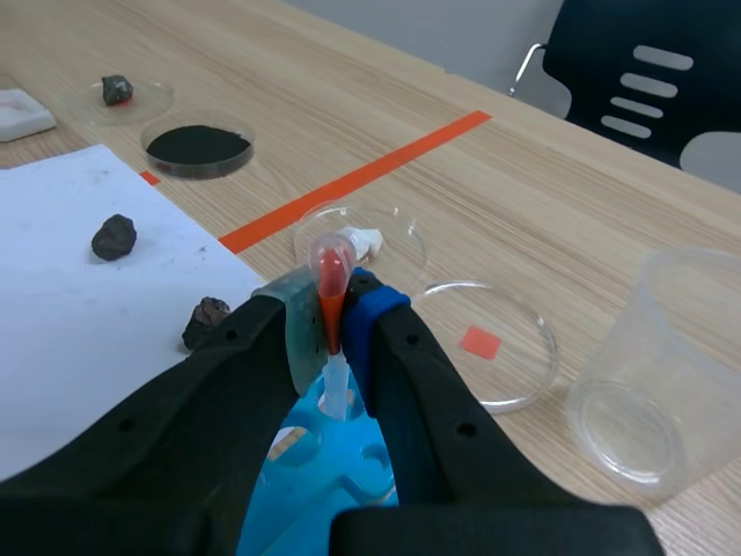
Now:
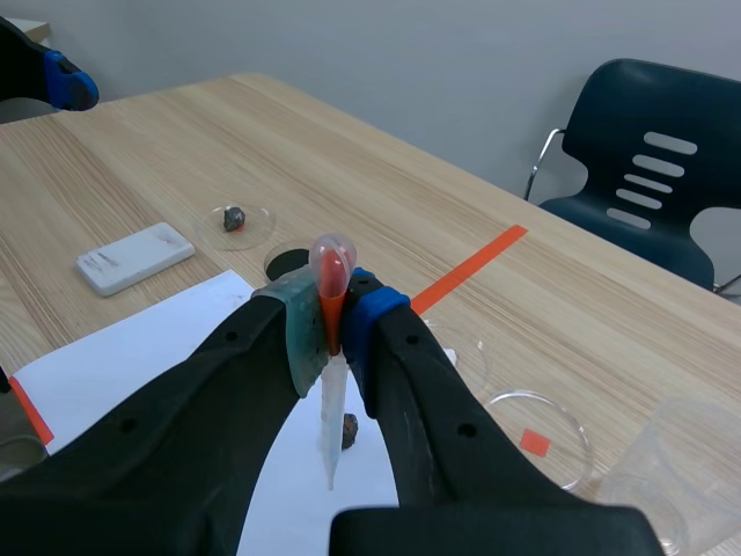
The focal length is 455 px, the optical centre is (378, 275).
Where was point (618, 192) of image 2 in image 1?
[604, 120]
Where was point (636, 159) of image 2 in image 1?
[624, 78]
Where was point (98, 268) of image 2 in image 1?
out of view
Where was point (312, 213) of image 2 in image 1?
[223, 92]
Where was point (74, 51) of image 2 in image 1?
out of view
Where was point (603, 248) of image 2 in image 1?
[583, 137]
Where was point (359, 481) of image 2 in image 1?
hidden
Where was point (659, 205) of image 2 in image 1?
[648, 133]
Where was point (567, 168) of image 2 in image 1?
[549, 93]
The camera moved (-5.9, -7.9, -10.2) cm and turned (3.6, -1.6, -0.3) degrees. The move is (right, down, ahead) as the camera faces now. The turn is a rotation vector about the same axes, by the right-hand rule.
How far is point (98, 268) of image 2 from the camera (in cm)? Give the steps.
Match in image 1: out of view, so can't triangulate
Depth by eye ≈ 44.6 cm
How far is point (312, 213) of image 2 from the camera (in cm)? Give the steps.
Match in image 1: (223, 92)
Lens distortion: small
With the camera's turn undone = (223, 92) rotated by (-3.6, 1.6, 0.3) degrees = (241, 125)
Disparity in y = 125 - 213 = -88 px
Pixels from centre = 125 - 275 = -150 px
Depth = (focal length × move down - pixels from centre × move ahead) / disparity = (455 × (-7.9) - (-150) × (-10.2)) / (-88) = (-3594.5 - 1530) / (-88) = -5124.5 / (-88) = 58.2 cm
